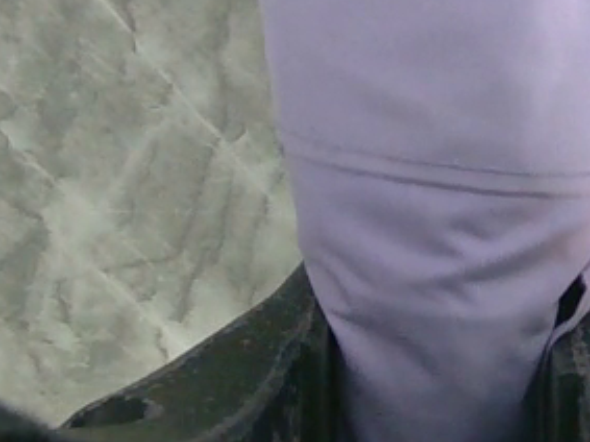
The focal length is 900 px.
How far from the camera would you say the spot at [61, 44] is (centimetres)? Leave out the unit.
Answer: 14
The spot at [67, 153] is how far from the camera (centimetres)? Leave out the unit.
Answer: 15
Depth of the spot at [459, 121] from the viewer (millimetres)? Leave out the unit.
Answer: 90
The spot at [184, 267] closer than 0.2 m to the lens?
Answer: yes
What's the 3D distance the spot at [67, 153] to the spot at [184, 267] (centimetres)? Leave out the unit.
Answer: 3
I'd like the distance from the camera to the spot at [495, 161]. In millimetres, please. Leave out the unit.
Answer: 89
